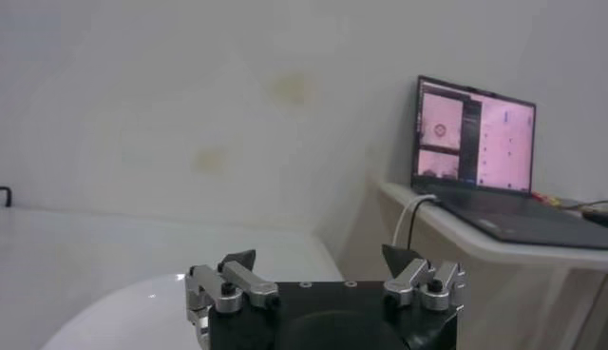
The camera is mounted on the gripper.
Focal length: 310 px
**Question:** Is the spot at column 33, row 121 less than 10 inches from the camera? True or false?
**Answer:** false

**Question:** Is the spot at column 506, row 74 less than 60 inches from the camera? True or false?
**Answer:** true

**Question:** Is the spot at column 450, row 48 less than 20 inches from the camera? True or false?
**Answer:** false

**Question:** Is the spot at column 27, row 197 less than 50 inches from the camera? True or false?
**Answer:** true

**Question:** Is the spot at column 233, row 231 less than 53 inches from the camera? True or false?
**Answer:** true

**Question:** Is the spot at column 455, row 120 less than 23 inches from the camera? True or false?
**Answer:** false

